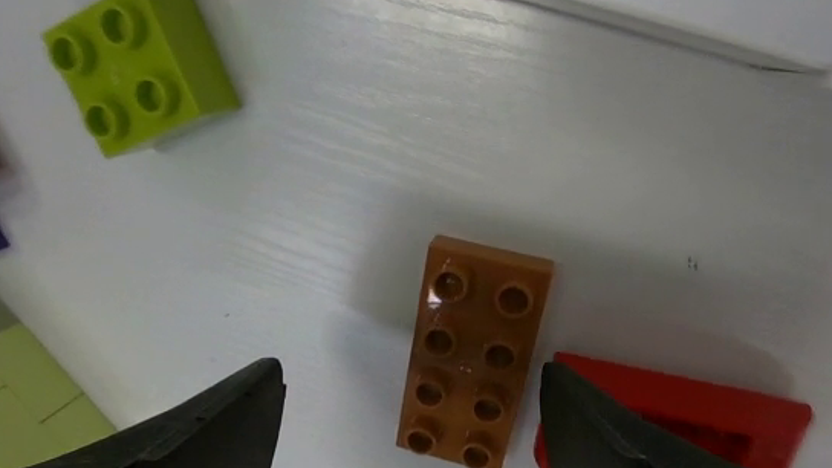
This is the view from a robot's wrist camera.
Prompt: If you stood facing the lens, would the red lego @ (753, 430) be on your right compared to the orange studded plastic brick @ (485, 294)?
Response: no

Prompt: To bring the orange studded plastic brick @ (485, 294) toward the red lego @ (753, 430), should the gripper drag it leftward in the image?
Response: no

